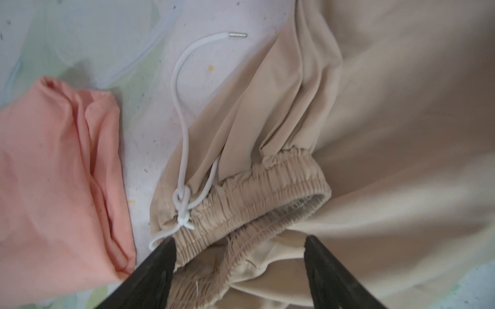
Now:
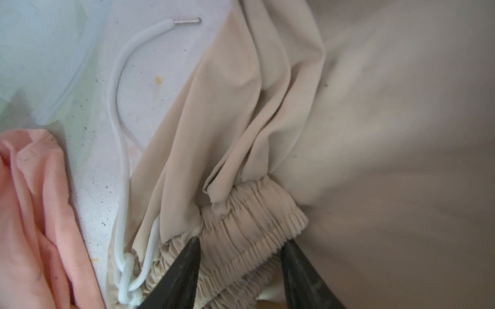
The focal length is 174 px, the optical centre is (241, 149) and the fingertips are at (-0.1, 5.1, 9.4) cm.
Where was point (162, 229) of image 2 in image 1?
[220, 169]
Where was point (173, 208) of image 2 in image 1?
[235, 152]
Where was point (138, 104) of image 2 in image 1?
[192, 82]
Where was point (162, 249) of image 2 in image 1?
[217, 184]
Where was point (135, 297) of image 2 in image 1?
[186, 216]
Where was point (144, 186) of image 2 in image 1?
[200, 137]
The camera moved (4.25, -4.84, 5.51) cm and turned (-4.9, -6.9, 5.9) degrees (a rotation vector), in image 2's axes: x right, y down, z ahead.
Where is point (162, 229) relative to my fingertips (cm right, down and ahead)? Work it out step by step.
In image 1: (220, 169)
Lens distortion: small
Without the rotation = (220, 169) rotated by (4.9, 6.9, -5.9) degrees = (242, 155)
Disparity in x = 242 - 162 = 80 px
Pixels from centre = 242 - 241 = 1 px
Depth = (focal length · move right - pixels from centre · move ahead) / disparity = (174 · 4.25 - 1 · 5.51) / 80 = (739.5 - 5.51) / 80 = 733.99 / 80 = 9.2 cm
Right of the camera ≈ -4.2 cm
Down from the camera ≈ 4.0 cm
From the fingertips = (right, down, depth) - fingertips = (-4.2, 4.0, 9.2) - (-0.1, 5.1, 9.4) = (-4.1, -1.1, -0.2) cm
Would the fingertips close on that exact spot? maybe
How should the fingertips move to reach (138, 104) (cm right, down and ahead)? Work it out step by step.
In image 1: (192, 82)
Lens distortion: small
Without the rotation = (192, 82) rotated by (4.9, 6.9, -5.9) degrees = (205, 71)
Disparity in x = 205 - 138 = 67 px
Pixels from centre = 205 - 241 = -36 px
Depth = (focal length · move right - pixels from centre · move ahead) / disparity = (174 · 4.25 - (-36) · 5.51) / 67 = (739.5 - (-198.36)) / 67 = 937.86 / 67 = 14.0 cm
Right of the camera ≈ -8.3 cm
Down from the camera ≈ -3.4 cm
From the fingertips = (right, down, depth) - fingertips = (-8.3, -3.4, 14.0) - (-0.1, 5.1, 9.4) = (-8.2, -8.5, 4.6) cm
Would the fingertips close on that exact spot? no
